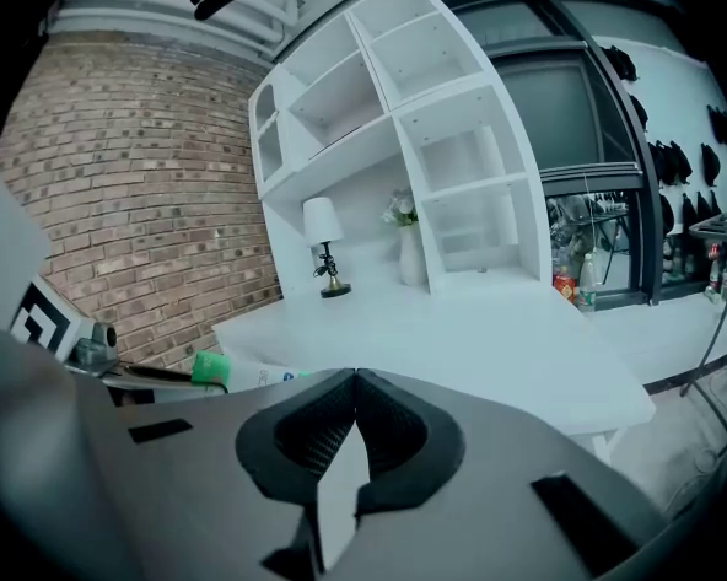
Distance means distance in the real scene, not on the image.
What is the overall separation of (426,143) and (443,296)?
0.52 meters

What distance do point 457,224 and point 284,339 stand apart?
2.331 ft

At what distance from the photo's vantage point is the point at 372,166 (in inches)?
28.40

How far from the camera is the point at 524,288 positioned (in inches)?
13.32

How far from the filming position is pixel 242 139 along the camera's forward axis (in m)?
0.75

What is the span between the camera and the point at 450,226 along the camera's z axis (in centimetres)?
67.9

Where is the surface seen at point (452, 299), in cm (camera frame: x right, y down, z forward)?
(20.2, 2.1, 40.2)

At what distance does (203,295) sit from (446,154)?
1.16m

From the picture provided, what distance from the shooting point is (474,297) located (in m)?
0.37

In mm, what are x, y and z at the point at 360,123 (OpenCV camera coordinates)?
(-6, -733, 641)

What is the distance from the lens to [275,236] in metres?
0.82

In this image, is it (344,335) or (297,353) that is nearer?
(297,353)

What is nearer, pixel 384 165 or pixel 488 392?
pixel 488 392

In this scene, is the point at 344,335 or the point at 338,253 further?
the point at 338,253

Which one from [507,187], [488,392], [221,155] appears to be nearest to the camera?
[488,392]

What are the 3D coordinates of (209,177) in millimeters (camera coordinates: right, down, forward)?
(-743, -540, 639)

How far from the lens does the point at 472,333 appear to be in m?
0.25

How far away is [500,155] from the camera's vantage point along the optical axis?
46.4cm

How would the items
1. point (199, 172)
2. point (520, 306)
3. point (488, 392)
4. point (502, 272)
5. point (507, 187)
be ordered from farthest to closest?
point (199, 172)
point (502, 272)
point (507, 187)
point (520, 306)
point (488, 392)

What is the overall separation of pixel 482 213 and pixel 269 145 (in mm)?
973

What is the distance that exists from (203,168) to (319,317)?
0.93 metres

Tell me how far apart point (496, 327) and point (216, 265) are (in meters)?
1.00

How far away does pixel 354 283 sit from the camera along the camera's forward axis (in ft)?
2.96
